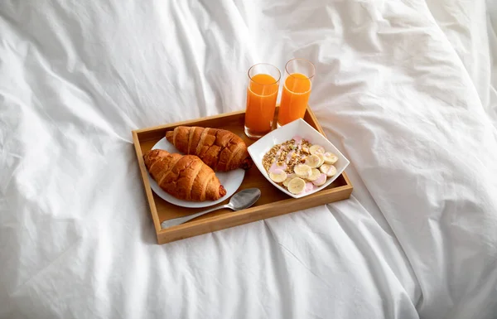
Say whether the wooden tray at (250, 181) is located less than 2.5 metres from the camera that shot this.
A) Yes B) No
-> A)
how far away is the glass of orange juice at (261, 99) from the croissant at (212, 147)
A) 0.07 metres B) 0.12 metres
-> B)
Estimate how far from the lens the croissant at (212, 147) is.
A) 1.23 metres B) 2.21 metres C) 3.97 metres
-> A)
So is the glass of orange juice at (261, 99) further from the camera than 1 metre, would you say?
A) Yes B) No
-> A)
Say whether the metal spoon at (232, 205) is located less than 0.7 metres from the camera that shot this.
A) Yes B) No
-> B)
